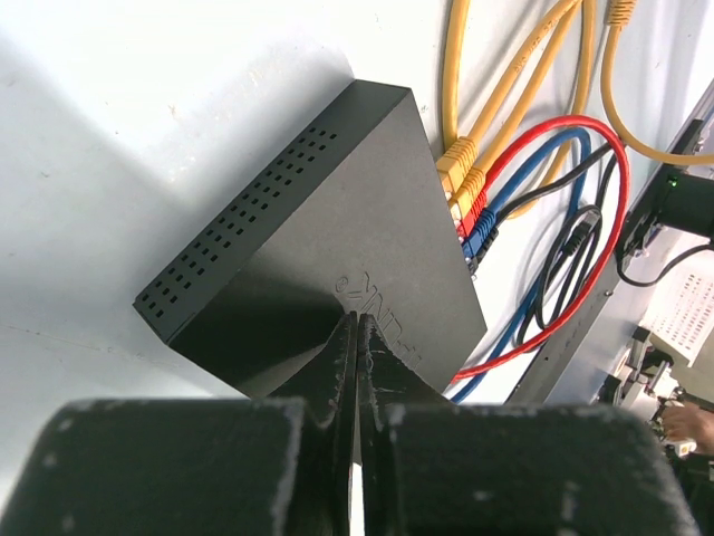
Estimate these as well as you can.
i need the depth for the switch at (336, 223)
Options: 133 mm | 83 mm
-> 133 mm
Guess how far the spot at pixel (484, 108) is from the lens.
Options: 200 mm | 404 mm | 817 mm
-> 200 mm
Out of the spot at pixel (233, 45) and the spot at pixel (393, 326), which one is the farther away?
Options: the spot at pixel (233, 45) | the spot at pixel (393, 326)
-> the spot at pixel (393, 326)
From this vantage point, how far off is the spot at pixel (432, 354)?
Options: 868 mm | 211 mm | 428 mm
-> 211 mm
